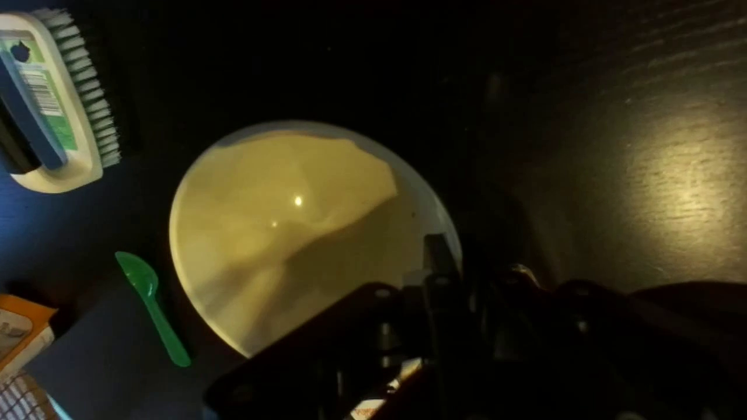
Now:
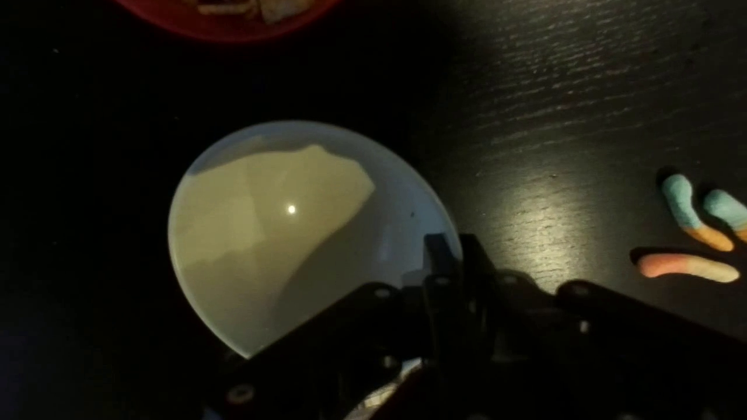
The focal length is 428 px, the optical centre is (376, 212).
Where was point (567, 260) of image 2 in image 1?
[723, 198]
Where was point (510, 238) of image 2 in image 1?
[657, 171]
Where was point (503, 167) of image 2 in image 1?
[659, 92]
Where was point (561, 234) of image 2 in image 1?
[721, 169]
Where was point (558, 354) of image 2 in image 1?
on the gripper
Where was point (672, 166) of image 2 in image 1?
out of view
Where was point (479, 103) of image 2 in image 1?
[639, 20]
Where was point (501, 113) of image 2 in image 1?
[665, 31]
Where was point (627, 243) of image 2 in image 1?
out of view
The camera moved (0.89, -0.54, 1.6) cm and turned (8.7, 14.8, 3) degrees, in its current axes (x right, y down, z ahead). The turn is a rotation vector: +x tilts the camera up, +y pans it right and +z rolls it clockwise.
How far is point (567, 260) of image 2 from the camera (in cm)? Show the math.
Same point in image 1: (723, 198)
Lens distortion: small
Without the rotation = (723, 198) rotated by (-8.7, -14.8, -3) degrees = (570, 248)
Shift in y = 248 - 260 = -12 px
Pixels from centre = 248 - 212 = 36 px
Depth = (focal length · move down - pixels from centre · move ahead) / shift = (428 · (-0.54) - 36 · 1.6) / (-12) = (-231.12 - 57.6) / (-12) = -288.72 / (-12) = 24.1 cm
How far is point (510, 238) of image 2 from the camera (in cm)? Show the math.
Same point in image 1: (657, 171)
Lens distortion: small
Without the rotation = (657, 171) rotated by (-8.7, -14.8, -3) degrees = (518, 227)
Shift in y = 227 - 238 = -11 px
Pixels from centre = 227 - 212 = 15 px
Depth = (focal length · move down - pixels from centre · move ahead) / shift = (428 · (-0.54) - 15 · 1.6) / (-11) = (-231.12 - 24) / (-11) = -255.12 / (-11) = 23.2 cm
